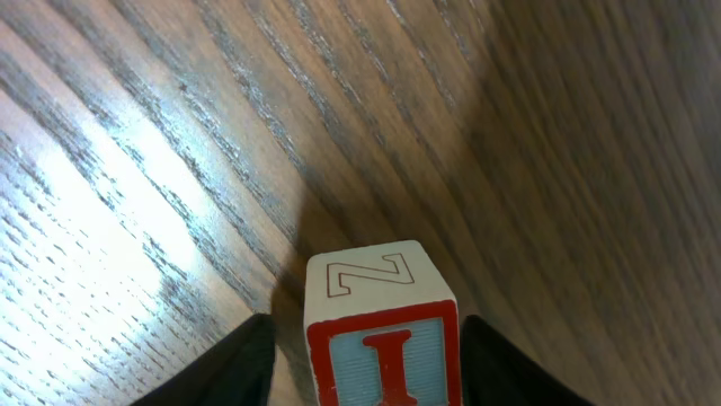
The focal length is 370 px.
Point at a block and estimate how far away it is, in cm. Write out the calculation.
Location: (381, 309)
Edges: (304, 323), (457, 323)
Span in pixels = 457 - 304 = 153 px
Actual span ≈ 3.0 cm
Distance from the camera = focal length · actual span / span in pixels = 370 · 3.0 / 153 = 7.3 cm
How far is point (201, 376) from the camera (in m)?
0.062
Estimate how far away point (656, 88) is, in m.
0.097
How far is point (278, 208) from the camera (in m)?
0.094
